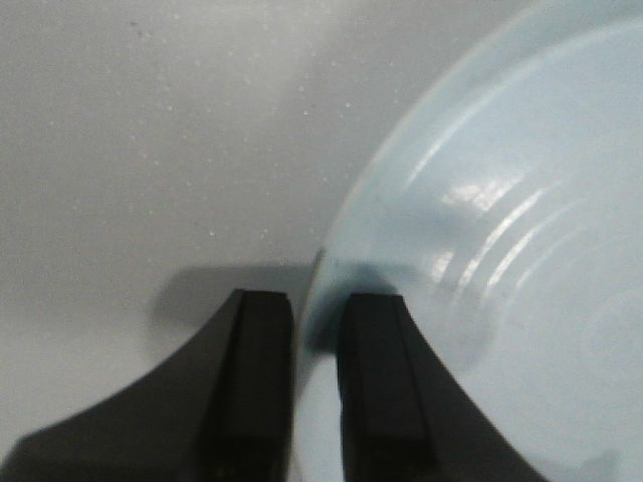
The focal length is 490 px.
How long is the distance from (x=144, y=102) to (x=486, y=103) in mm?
76

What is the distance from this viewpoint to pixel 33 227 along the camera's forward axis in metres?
0.114

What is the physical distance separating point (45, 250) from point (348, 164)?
7.4cm

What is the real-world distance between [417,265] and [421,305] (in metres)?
0.011

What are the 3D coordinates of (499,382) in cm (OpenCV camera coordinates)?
(4.8, 4.5, 13.5)

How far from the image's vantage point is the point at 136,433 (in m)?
0.063

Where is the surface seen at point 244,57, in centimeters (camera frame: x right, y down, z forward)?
(-1.7, -3.5, 10.6)

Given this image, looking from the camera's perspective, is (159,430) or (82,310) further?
(82,310)

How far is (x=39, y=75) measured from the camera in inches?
4.10

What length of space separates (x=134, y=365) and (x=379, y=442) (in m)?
0.081

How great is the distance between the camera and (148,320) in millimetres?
124

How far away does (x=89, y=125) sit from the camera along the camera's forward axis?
0.355ft

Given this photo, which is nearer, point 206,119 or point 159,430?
point 159,430

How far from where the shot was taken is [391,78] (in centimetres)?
11.0

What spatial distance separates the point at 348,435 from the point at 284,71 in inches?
2.91

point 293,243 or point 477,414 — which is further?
point 293,243

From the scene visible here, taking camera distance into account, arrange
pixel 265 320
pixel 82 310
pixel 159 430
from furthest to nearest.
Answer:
pixel 82 310 → pixel 265 320 → pixel 159 430

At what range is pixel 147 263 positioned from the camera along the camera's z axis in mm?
119

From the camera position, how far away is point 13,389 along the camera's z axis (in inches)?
5.02

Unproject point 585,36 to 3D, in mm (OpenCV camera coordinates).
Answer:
(58, -40, 109)

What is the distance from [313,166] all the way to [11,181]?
0.221ft

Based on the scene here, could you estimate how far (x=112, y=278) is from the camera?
0.120m

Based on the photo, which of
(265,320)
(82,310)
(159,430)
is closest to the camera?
(159,430)
